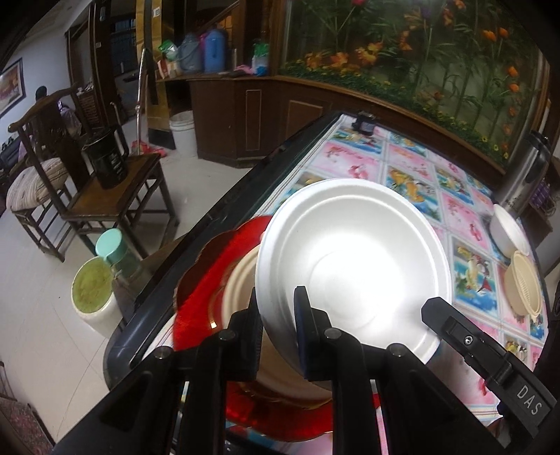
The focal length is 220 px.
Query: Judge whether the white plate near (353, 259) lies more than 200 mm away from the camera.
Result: No
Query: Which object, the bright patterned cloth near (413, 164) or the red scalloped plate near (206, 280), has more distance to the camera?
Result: bright patterned cloth
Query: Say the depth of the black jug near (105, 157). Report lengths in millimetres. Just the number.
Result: 609
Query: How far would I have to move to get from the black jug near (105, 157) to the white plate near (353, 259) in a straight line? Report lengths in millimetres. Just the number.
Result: 930
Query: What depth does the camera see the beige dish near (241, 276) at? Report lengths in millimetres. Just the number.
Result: 168
